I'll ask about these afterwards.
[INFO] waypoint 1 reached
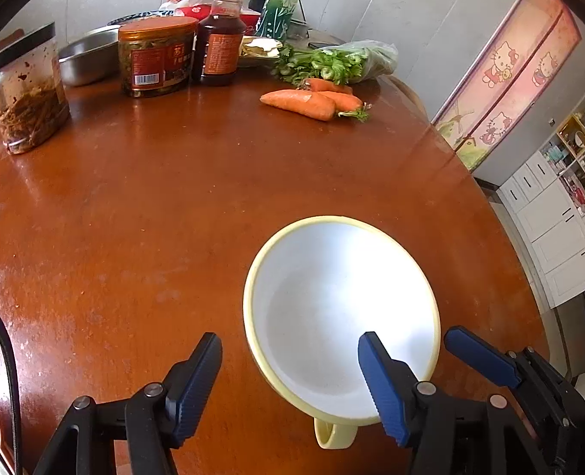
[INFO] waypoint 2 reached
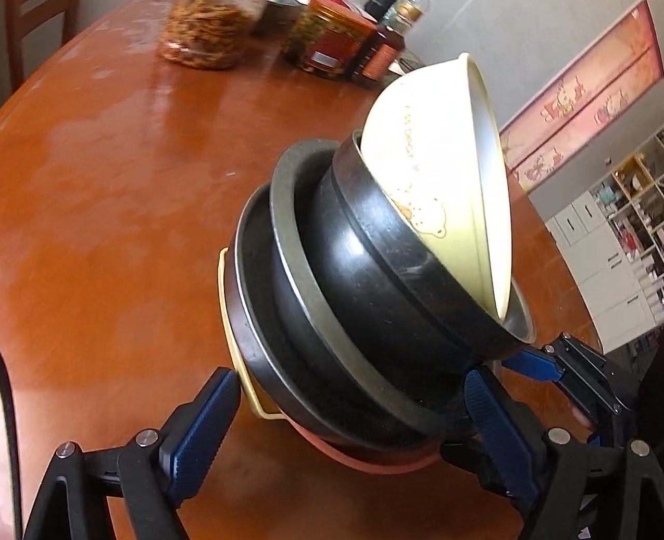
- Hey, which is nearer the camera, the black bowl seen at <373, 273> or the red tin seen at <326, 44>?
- the black bowl
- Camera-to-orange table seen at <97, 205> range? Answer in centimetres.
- 13.9 centimetres
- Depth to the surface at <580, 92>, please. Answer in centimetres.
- 126.8 centimetres
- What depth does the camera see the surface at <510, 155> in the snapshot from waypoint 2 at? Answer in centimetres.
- 177.4 centimetres
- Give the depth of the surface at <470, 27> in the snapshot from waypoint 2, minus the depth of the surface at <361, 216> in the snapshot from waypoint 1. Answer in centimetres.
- 73.4 centimetres
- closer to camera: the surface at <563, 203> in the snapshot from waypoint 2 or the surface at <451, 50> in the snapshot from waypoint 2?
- the surface at <451, 50> in the snapshot from waypoint 2
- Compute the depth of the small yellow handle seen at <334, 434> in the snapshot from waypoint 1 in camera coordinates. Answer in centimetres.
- 9.2 centimetres
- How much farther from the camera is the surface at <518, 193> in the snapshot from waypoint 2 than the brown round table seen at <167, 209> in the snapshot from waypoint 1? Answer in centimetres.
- 39.2 centimetres
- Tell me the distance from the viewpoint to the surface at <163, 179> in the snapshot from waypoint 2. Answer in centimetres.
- 17.0 centimetres
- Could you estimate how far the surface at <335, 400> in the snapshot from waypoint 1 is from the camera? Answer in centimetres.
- 12.0 centimetres
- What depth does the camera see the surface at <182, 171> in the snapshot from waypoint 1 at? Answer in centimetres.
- 20.3 centimetres
